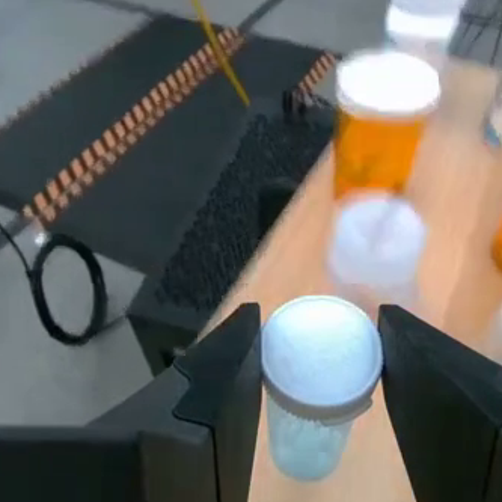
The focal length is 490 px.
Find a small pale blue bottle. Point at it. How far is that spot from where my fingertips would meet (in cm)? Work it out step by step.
Where the fingertips would meet: pixel (319, 331), depth ≈ 11.0 cm
Small pale blue bottle: pixel (314, 370), depth ≈ 9.4 cm
Ahead = object depth - fingertip depth = 9.4 - 11.0 = -1.6 cm
Right of the fingertips ≈ -0.2 cm
Down from the fingertips ≈ 0.5 cm
Total distance = √(ahead² + right² + down²) = √((-1.6)² + (-0.2)² + 0.5²) = 1.7 cm
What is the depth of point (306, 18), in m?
2.52
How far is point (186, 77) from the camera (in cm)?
213.8
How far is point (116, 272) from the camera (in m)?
1.45
